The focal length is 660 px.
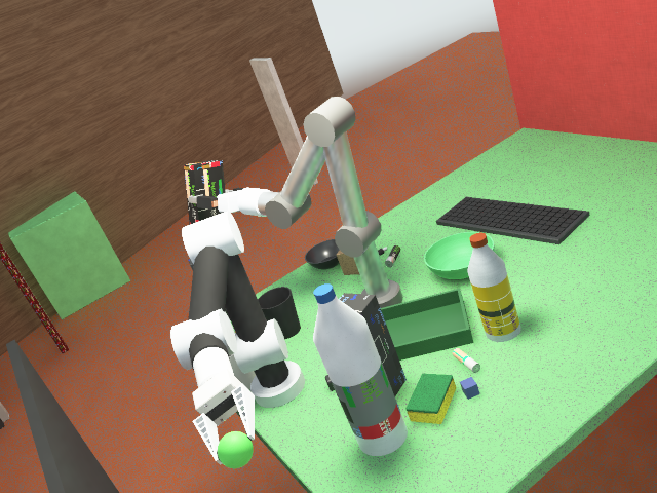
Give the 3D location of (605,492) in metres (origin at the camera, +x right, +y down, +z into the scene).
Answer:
(0.789, 0.701, 1.887)

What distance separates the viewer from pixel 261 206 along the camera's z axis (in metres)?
1.473

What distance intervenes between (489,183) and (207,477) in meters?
1.531

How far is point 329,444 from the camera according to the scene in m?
1.163

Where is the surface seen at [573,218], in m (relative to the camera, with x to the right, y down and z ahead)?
(0.556, -0.064, 1.502)

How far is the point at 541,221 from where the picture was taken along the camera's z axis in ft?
5.043

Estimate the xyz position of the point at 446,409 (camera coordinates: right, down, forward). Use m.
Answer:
(0.201, 0.278, 1.131)

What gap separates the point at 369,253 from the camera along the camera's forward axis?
1406mm

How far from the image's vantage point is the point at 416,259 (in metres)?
1.614

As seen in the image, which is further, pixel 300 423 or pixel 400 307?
pixel 400 307

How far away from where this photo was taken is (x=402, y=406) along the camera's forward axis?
46.60 inches

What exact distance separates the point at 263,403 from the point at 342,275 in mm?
465

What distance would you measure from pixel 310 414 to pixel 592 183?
3.042 feet

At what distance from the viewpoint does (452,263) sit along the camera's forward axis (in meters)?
1.533

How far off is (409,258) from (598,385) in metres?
0.639

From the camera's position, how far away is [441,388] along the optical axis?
3.748ft

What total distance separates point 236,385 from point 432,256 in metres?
0.685

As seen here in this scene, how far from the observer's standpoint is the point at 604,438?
2.048 metres

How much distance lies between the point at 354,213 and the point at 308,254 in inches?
16.61

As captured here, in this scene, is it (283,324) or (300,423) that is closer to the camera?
(300,423)
